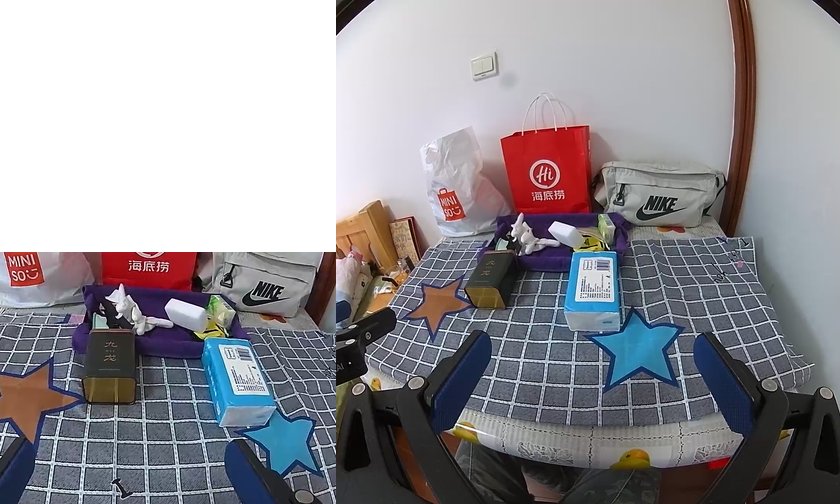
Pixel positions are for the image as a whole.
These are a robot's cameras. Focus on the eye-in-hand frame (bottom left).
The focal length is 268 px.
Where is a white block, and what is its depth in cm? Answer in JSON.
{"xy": [186, 314], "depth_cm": 49.8}
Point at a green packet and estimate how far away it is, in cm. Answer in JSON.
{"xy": [221, 310], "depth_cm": 55.3}
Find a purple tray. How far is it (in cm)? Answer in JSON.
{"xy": [168, 348], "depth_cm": 49.2}
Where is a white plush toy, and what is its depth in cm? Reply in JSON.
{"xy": [134, 313], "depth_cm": 51.9}
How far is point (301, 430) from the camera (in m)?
0.380
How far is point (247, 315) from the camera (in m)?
0.648
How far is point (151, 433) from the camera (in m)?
0.388
